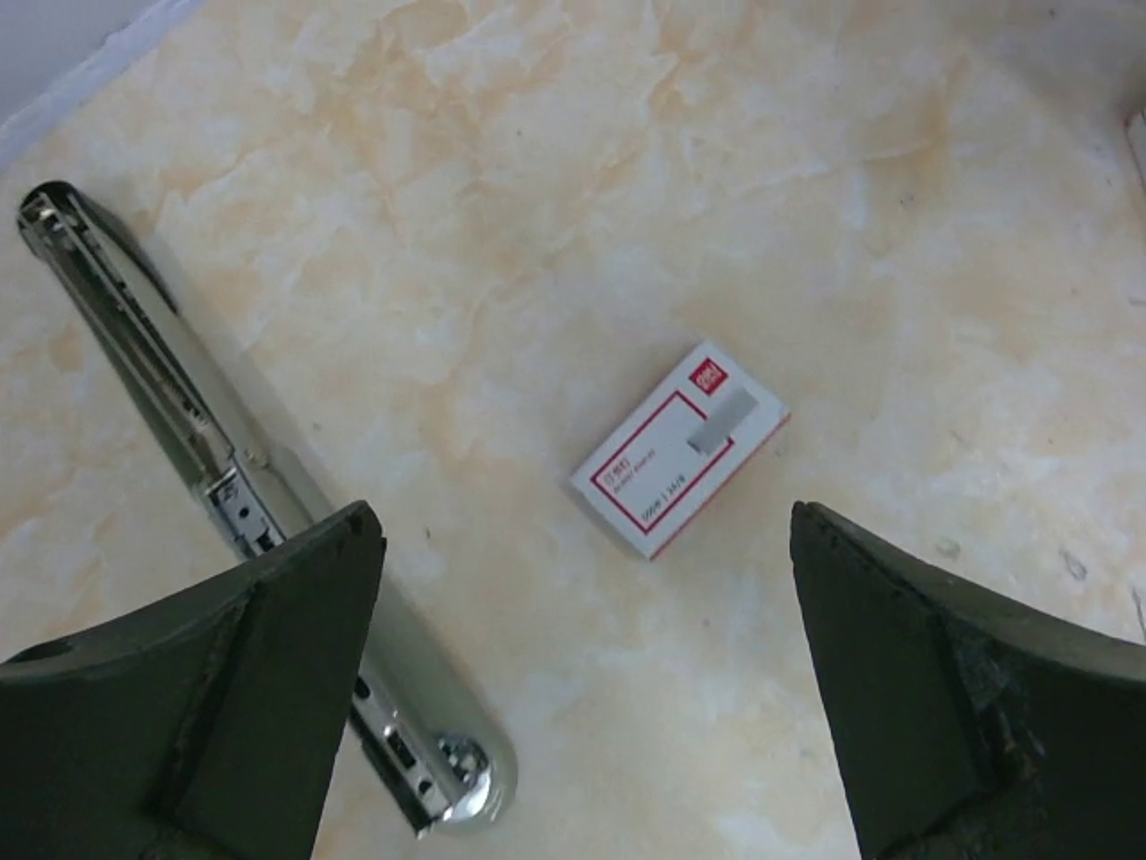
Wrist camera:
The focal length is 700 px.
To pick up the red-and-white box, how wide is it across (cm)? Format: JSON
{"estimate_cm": 3.8}
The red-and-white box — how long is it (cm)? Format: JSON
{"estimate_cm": 6.7}
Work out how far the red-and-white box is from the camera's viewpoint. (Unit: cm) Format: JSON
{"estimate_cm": 23.3}
